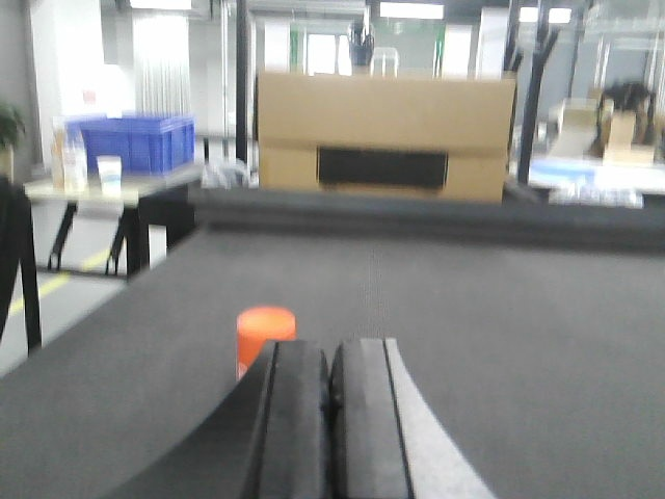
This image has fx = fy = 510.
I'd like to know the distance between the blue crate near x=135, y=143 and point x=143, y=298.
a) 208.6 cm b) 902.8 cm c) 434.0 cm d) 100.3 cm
d
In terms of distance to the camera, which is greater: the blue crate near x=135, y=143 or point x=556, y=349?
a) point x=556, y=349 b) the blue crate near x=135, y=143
b
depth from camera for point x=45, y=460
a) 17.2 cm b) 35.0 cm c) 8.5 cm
b
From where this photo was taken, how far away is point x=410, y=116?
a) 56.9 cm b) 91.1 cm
b
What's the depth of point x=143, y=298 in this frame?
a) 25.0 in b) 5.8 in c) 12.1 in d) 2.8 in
a
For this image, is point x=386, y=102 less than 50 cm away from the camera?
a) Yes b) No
b
